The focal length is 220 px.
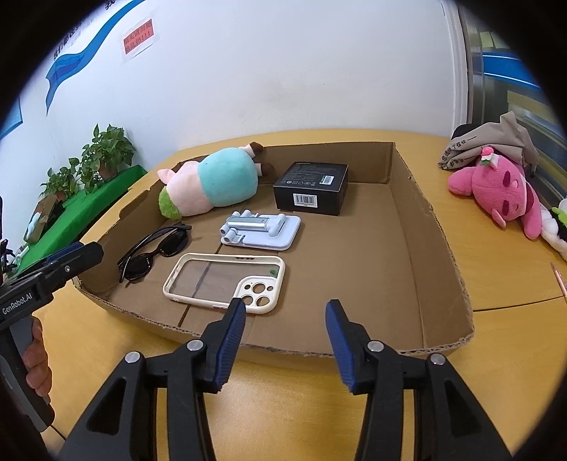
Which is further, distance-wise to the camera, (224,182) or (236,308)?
(224,182)

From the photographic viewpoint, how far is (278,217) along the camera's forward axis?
0.967 ft

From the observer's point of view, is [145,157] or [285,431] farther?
[145,157]

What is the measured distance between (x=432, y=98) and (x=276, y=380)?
1011 millimetres

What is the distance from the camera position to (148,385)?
59mm

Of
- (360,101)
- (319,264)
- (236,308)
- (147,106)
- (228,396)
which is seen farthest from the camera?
(147,106)

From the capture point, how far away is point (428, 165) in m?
0.445

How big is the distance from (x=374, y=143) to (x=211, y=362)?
38.5cm

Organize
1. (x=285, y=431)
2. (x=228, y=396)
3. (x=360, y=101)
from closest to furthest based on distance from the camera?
(x=285, y=431) < (x=228, y=396) < (x=360, y=101)

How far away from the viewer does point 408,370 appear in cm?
6.4

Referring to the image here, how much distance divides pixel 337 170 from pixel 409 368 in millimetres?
320

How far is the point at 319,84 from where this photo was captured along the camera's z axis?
0.668 metres

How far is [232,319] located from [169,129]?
1.154 metres

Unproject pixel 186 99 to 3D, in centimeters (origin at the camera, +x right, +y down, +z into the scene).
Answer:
(-45.8, -67.7, 76.8)

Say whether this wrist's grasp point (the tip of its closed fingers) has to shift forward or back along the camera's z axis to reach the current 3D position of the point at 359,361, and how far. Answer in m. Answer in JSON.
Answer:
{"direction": "back", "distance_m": 0.059}

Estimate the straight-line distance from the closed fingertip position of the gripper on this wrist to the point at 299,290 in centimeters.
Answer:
10.5

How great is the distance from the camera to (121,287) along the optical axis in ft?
0.883

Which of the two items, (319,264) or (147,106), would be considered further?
(147,106)

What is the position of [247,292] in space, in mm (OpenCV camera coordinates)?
(-42, 52, 237)

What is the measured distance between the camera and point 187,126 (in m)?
0.866

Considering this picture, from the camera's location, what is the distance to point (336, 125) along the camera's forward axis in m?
0.772

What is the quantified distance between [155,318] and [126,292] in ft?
0.293

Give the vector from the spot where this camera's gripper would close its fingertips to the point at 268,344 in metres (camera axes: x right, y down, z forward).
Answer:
(-0.017, 0.057, 0.062)

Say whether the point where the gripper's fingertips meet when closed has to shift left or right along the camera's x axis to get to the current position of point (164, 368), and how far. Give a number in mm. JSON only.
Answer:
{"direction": "left", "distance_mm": 48}

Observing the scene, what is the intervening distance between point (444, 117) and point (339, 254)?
881 millimetres

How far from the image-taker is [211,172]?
0.324m

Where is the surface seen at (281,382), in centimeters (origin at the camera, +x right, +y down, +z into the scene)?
(-0.3, 12.0, 16.3)
